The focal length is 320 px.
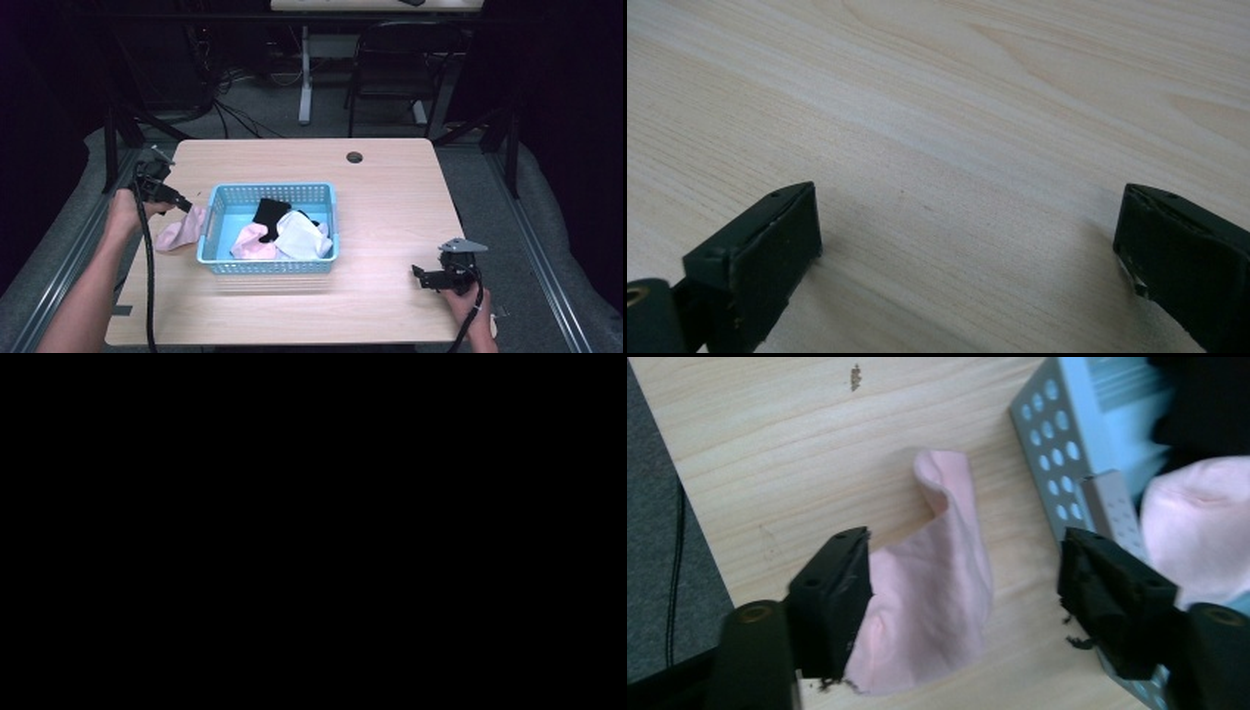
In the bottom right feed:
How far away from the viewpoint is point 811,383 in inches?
7.26

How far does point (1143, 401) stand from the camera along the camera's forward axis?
21.1 cm

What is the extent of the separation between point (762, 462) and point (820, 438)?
3.5 cm

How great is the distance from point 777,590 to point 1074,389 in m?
0.180

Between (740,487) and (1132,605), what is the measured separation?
0.195m

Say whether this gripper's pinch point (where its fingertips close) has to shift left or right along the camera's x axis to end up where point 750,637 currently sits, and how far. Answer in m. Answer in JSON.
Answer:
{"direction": "left", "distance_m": 0.046}

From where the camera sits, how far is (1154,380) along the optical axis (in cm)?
21.1

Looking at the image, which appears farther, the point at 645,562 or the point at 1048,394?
the point at 645,562

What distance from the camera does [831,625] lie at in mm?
71

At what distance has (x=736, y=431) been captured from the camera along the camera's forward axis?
179 mm

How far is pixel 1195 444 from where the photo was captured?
0.193 metres

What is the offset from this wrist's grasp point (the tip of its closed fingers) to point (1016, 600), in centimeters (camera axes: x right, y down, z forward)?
(4.1, 3.7, 9.1)

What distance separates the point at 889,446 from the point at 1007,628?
13.6cm

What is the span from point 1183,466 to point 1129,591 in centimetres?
18.5

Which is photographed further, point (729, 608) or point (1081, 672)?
point (729, 608)

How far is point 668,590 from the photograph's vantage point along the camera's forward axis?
2.421 ft

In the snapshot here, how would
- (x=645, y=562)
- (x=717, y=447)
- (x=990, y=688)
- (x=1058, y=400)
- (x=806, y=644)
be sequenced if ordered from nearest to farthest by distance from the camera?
(x=806, y=644), (x=1058, y=400), (x=717, y=447), (x=990, y=688), (x=645, y=562)

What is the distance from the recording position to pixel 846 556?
0.274 ft

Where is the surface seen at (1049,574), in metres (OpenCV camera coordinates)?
(0.073, 0.027, 0.207)

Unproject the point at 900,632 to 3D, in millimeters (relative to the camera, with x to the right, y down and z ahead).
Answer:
(-22, 61, 194)

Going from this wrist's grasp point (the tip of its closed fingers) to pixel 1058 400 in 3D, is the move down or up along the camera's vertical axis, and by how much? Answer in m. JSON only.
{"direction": "up", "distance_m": 0.066}

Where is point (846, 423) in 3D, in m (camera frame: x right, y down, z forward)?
(-0.053, -0.064, 0.188)

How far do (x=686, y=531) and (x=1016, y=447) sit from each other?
2.748 ft

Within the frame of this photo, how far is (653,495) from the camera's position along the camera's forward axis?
28.74 inches

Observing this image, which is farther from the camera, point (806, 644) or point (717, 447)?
point (717, 447)

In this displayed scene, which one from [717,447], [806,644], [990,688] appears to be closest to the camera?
[806,644]

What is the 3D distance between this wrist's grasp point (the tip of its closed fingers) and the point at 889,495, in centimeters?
9.3
